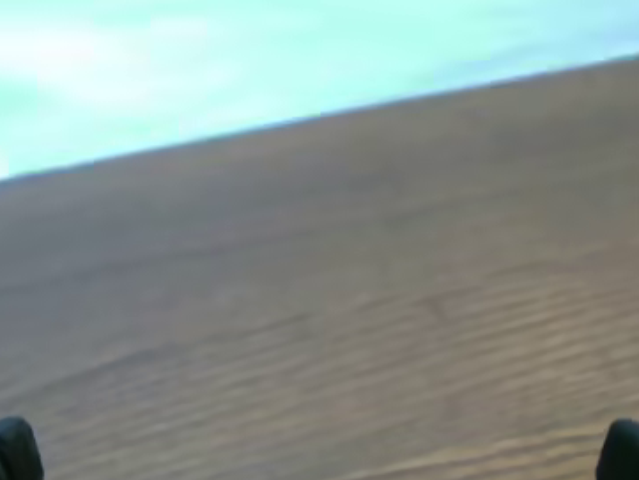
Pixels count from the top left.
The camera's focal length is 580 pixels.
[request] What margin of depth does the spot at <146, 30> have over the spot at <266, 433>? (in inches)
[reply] 7.1
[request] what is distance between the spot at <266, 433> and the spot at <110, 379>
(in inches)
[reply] 4.5
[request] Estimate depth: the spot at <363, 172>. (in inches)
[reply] 20.4
